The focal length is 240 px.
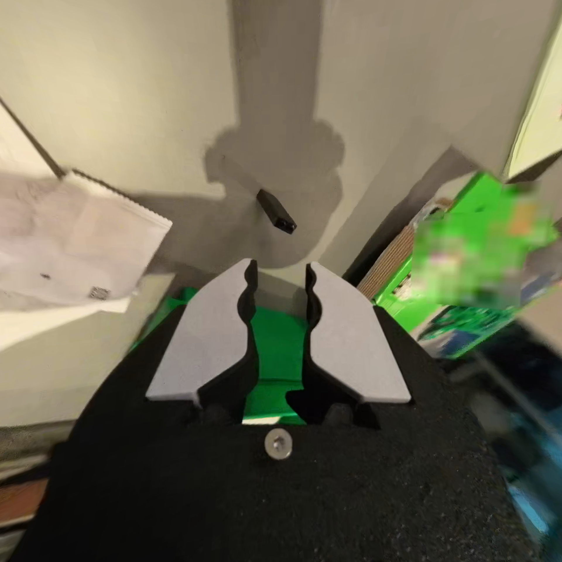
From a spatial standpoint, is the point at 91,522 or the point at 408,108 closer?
the point at 91,522

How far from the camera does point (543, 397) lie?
260.5cm

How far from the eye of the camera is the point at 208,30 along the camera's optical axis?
0.123m

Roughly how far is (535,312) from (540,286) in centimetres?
350.4

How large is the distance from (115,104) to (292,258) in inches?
6.80

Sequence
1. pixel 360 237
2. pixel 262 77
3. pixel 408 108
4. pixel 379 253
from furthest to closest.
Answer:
1. pixel 379 253
2. pixel 360 237
3. pixel 408 108
4. pixel 262 77

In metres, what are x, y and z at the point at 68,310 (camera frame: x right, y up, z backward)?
(-0.154, -0.022, -0.171)

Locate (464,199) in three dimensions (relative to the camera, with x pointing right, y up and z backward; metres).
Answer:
(0.145, 0.064, -0.187)

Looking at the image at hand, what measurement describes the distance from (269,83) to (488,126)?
0.209m

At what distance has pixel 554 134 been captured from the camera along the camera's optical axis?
242mm

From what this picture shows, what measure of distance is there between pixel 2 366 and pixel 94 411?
0.272 m

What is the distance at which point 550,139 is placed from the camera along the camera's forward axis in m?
0.245

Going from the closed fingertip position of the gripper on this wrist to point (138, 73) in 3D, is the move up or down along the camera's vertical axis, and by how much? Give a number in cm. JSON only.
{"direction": "up", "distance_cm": 10.0}

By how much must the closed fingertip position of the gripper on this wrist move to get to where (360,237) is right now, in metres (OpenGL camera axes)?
(0.087, 0.038, -0.114)

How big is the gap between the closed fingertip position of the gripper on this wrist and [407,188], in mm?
174

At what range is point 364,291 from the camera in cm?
24.8

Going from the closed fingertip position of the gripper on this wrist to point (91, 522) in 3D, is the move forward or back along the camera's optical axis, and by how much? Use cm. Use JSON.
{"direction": "back", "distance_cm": 10.4}

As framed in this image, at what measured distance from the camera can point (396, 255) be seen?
223 mm

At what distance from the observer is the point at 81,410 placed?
30.5cm

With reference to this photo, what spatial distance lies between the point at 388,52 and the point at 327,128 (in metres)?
0.055

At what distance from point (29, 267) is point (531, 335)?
4.134m

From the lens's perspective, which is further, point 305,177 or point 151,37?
point 305,177

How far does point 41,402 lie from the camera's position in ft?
0.883

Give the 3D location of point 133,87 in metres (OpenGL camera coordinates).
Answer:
(-0.080, 0.105, -0.128)

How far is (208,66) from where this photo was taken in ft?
0.432

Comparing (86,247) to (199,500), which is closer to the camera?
(199,500)

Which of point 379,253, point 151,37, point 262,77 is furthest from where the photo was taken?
point 379,253
